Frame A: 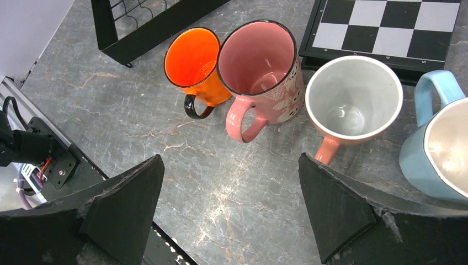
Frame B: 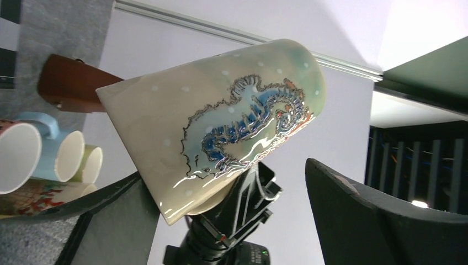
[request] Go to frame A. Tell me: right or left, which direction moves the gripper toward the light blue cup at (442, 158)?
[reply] right
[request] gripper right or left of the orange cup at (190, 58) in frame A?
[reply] right
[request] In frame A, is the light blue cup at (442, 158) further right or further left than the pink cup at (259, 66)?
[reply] right
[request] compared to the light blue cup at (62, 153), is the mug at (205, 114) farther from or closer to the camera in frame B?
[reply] closer
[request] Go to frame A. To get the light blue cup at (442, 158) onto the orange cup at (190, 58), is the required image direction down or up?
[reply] up
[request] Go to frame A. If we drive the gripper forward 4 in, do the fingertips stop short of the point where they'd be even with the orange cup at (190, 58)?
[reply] Yes
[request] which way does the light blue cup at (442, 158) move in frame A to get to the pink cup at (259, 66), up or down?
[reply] up
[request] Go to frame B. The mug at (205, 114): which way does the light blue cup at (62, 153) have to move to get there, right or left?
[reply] right
